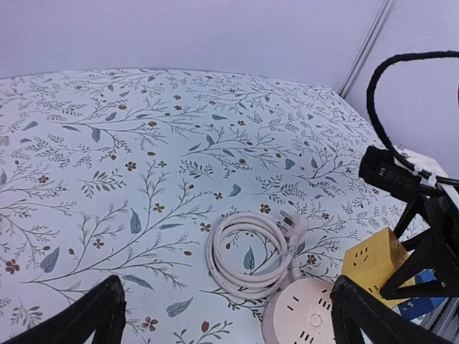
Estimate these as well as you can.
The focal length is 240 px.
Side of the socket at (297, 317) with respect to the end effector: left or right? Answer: right
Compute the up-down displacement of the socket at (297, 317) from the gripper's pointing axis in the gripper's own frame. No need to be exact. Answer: 14 centimetres down
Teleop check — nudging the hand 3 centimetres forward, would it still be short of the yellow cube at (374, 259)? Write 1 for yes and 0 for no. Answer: 1
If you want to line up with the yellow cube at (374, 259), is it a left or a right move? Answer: right
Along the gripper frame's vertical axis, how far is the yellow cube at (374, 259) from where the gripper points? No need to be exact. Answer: 7 centimetres down
